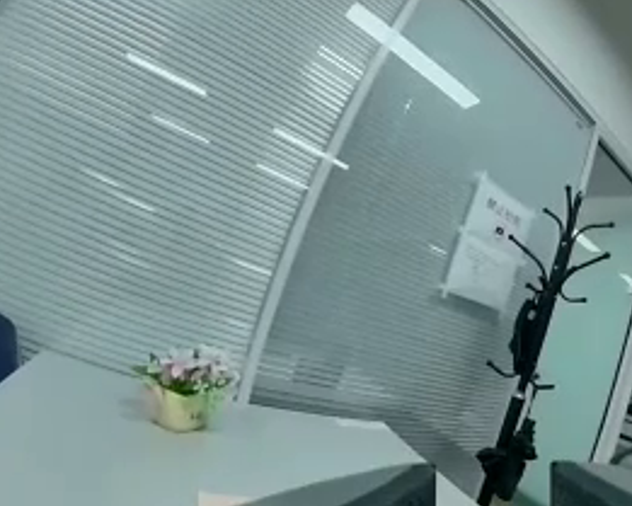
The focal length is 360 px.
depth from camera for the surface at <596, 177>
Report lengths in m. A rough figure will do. I'd say 1.5 meters.
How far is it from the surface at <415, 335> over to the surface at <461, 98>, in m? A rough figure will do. Best guess: 0.9 meters.
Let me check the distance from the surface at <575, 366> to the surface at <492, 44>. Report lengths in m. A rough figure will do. It comes to 1.6 meters.
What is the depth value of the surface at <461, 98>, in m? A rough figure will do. 1.2 meters, roughly.
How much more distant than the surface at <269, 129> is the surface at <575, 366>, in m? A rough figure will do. I'd say 0.4 meters.
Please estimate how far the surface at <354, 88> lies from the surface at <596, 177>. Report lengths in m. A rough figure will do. ~1.4 meters
